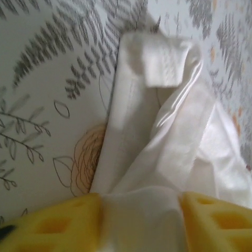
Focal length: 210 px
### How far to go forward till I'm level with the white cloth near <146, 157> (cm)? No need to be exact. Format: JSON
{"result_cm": 2}

